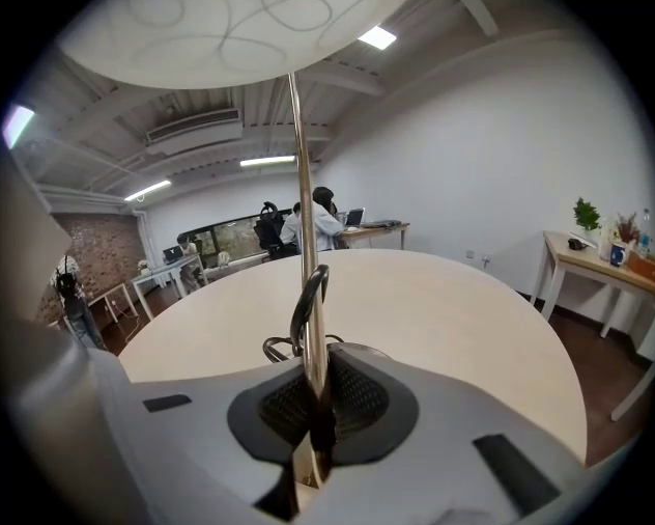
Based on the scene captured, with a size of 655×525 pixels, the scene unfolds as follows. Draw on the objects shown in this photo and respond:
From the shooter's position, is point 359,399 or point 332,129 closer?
point 359,399

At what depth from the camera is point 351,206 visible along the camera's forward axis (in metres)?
3.339

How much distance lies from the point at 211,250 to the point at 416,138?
5538 millimetres

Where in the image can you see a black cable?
[304,300]

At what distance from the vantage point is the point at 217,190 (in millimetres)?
3684

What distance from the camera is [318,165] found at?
13.400 feet

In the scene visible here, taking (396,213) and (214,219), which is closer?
(396,213)

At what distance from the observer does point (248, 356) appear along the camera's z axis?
23.6 centimetres

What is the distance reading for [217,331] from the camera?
0.304m

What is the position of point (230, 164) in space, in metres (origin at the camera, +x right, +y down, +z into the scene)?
(-2.551, -2.588, 3.360)

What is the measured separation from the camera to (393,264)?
513mm

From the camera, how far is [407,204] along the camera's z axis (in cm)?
209.6

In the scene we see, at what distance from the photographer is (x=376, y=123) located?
1.995m

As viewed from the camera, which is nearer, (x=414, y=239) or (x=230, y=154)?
(x=414, y=239)

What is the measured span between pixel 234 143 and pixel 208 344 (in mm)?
3558

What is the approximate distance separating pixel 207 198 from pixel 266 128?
262.0cm

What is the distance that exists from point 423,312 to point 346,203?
3534 millimetres

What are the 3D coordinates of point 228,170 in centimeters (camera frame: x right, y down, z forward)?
(-259.0, -241.0, 337.3)
